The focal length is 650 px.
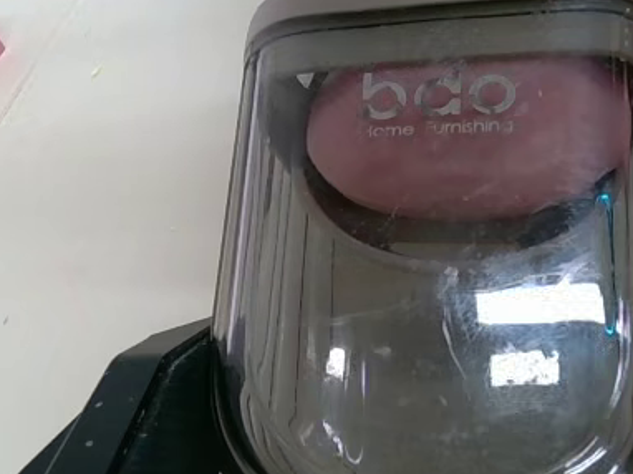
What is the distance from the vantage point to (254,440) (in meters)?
0.084

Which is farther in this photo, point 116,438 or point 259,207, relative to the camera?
point 259,207

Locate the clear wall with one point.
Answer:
[468, 136]

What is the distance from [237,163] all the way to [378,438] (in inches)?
1.88

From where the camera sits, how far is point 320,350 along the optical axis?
0.280 feet

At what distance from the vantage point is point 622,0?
9.0 cm

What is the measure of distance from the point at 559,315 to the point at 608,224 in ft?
0.047

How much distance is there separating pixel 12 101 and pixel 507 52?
0.622ft

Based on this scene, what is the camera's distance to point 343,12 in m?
0.098

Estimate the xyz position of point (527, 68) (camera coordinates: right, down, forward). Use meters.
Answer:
(0.029, -0.023, 0.088)

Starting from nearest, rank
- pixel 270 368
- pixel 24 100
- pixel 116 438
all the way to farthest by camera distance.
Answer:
pixel 116 438 → pixel 270 368 → pixel 24 100

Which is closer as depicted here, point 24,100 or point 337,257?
point 337,257

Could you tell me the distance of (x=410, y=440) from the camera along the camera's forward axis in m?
0.078

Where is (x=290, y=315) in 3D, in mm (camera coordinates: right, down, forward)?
(-3, 11, 89)

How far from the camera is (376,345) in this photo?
0.275 feet

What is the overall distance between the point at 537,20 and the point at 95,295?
115mm

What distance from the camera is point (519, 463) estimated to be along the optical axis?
0.242 ft

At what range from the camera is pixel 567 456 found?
0.073m
